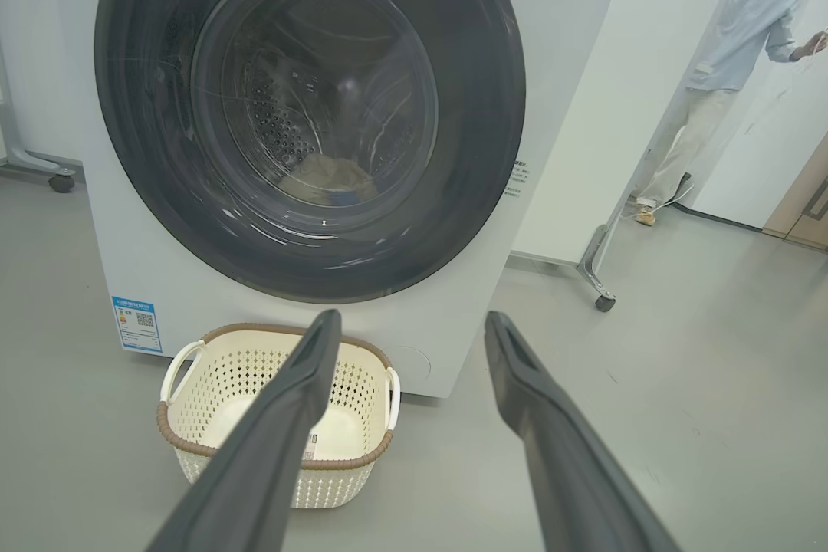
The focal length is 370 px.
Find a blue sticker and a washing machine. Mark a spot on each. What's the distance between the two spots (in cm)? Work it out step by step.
Blue sticker: at (133, 311), depth ~ 56.1 cm
Washing machine: at (317, 135), depth ~ 48.5 cm
Difference across the image ~ 38.7 cm
Depth difference = 56.1 - 48.5 = 7.6 cm
Straight-line distance = sqrt(difference across the image**2 + depth difference**2) = sqrt(38.7**2 + 7.6**2) = 39.4 cm
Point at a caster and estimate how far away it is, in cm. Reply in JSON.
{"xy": [62, 182], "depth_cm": 103.5}
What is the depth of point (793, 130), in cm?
280.8
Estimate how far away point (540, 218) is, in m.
1.197
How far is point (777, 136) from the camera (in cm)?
282.4
